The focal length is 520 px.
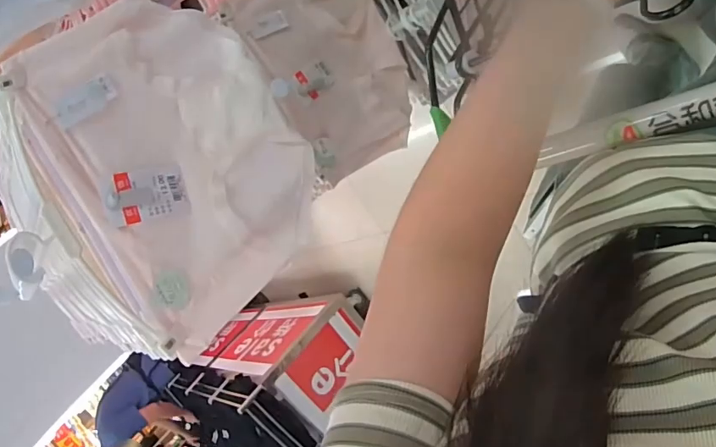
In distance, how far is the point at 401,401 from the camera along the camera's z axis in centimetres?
28.2

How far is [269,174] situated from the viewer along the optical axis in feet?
1.75

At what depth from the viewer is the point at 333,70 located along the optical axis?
0.78 m

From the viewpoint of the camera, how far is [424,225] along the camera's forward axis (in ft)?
1.16

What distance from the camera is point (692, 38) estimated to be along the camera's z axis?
39.60 inches

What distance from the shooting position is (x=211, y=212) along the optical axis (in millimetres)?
491

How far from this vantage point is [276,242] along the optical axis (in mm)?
515

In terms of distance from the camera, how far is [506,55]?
0.37 meters

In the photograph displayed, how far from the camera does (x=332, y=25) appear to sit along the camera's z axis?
780 mm
